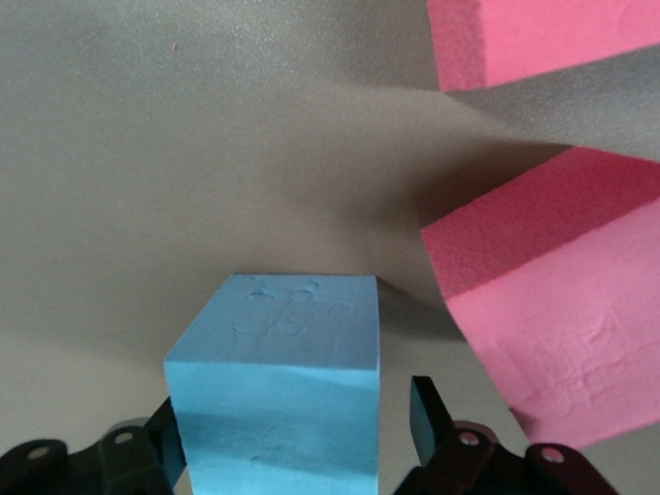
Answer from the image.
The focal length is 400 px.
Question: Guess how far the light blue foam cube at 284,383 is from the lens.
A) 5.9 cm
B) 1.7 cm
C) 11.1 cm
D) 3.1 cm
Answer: C

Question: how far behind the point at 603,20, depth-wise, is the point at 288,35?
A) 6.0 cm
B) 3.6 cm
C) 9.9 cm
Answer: A

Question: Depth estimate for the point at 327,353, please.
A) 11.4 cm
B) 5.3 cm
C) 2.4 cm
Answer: A

